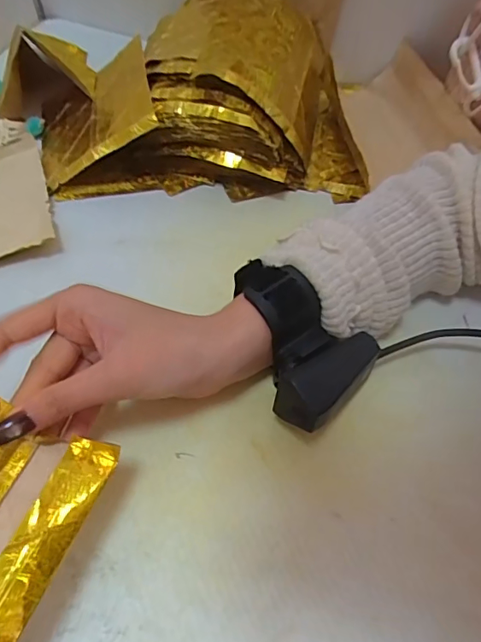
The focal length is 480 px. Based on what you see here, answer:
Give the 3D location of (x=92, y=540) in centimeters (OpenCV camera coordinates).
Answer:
(-7.8, 11.7, 24.2)

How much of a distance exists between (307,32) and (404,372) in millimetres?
316

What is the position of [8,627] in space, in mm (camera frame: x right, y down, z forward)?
(-93, 123, 179)

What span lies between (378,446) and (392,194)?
0.522 ft

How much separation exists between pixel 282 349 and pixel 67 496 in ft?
0.458

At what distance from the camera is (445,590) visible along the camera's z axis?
0.805ft

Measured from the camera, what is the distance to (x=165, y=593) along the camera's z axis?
230 millimetres

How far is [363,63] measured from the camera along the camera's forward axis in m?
0.589

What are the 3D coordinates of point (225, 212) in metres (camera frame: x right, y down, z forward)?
(-0.013, -0.085, 0.394)

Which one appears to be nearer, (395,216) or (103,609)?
(103,609)

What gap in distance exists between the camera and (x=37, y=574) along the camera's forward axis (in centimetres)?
19.1

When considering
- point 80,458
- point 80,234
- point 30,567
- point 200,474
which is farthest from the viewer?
point 80,234

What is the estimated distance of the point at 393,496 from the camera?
0.273 meters

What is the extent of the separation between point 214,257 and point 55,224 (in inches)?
4.88

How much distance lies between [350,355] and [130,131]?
231 mm

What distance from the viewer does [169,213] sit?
0.387 metres

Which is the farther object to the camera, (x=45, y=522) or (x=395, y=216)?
(x=395, y=216)

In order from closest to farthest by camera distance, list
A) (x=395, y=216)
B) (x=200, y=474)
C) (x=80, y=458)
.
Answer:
1. (x=80, y=458)
2. (x=200, y=474)
3. (x=395, y=216)

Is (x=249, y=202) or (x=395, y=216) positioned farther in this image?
(x=249, y=202)

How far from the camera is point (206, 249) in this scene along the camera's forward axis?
36.3 centimetres

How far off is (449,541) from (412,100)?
0.364 metres

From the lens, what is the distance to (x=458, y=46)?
0.376 m

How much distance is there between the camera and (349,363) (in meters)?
0.282
